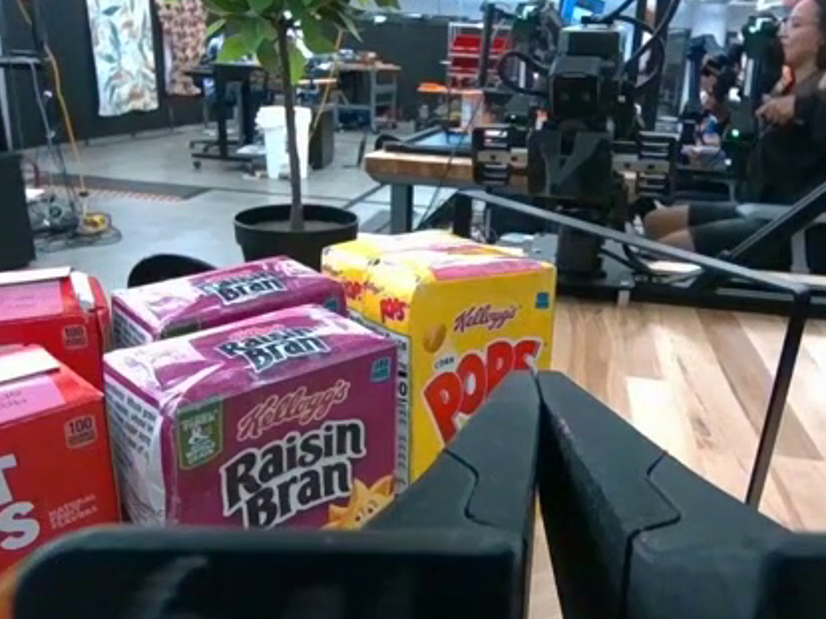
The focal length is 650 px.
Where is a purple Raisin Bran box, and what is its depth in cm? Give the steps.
Position in the image: (249, 403)
Opposite edges: (110, 416), (395, 416)
Size in pixels = 395 - 110 = 285 px
Physical size ≈ 8.2 cm
Depth = focal length × physical size / size in pixels = 650 × 8.2 / 285 = 18.7 cm
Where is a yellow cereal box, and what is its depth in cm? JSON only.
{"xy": [452, 295], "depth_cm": 25.2}
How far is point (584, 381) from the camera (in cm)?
57.3
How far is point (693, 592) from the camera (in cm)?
4.7
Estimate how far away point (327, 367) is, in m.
0.189
